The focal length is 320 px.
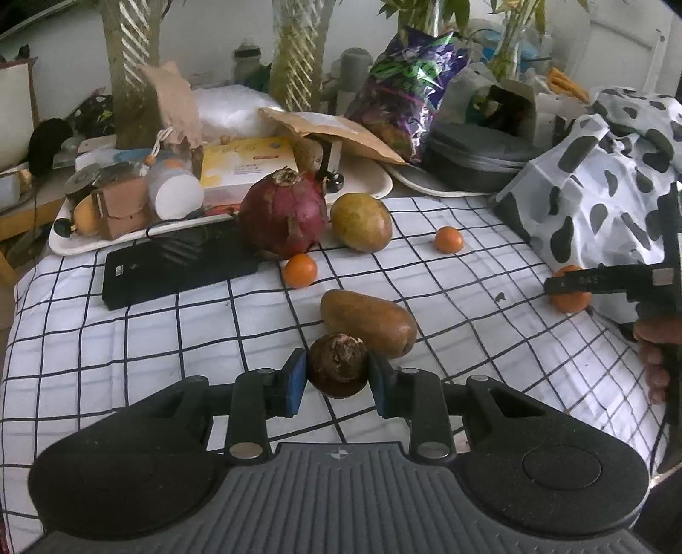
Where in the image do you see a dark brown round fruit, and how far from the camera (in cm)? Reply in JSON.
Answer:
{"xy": [339, 362], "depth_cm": 14.1}

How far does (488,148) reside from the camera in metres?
0.37

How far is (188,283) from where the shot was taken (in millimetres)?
249

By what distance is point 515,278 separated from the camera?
0.32 metres

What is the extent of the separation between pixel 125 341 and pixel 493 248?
0.39 metres

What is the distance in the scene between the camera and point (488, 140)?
396 millimetres

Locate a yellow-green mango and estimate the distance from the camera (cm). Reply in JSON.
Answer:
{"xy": [361, 223], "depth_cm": 27.9}

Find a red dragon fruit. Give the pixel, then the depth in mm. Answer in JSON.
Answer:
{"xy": [284, 213], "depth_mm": 240}

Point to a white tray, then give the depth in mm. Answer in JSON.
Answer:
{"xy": [77, 245], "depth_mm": 251}

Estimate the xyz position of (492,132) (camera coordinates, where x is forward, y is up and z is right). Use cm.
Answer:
(43.7, 25.0, 25.5)

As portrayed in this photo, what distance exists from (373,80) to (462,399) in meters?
0.44

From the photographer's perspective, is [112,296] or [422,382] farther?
[112,296]

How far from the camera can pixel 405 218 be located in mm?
359

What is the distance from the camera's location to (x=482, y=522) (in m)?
0.04

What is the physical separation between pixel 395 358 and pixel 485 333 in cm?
10.3

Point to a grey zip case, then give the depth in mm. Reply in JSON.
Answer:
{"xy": [478, 158], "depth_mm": 362}

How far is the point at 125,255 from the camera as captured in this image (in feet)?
0.81

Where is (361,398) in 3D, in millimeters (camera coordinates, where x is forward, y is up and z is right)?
(208, -79, 16)

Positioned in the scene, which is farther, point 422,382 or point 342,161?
point 342,161

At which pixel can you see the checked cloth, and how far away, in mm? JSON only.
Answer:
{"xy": [128, 341], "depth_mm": 206}

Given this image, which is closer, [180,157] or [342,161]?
[180,157]

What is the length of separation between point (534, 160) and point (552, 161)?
0.092 feet

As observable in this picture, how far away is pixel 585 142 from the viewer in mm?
336
